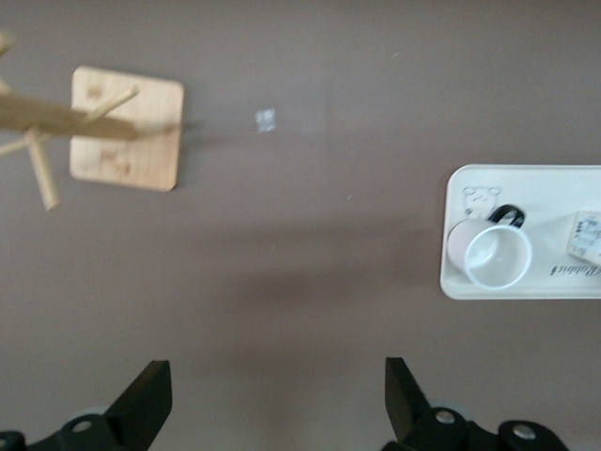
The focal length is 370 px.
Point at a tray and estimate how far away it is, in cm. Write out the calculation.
Position in the image: (549, 193)
Endpoints: (520, 165), (520, 298)
Size in the image = 298 - 165 = 133 px
Real size ≈ 22.0 cm
Distance from the camera = focal length · real size / size in the image = 370 · 22.0 / 133 = 61.2 cm
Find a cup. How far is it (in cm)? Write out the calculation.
Position in the image: (491, 251)
Endpoints: (480, 219), (506, 287)
Size in the image = √((506 - 480)² + (287 - 219)²) = 73 px
Real size ≈ 10.9 cm
Distance from the camera = focal length · real size / size in the image = 370 · 10.9 / 73 = 55.2 cm
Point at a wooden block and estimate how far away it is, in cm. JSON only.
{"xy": [143, 162], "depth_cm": 55.8}
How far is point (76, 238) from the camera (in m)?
0.585
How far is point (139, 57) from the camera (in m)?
0.534
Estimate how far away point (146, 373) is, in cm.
13.7
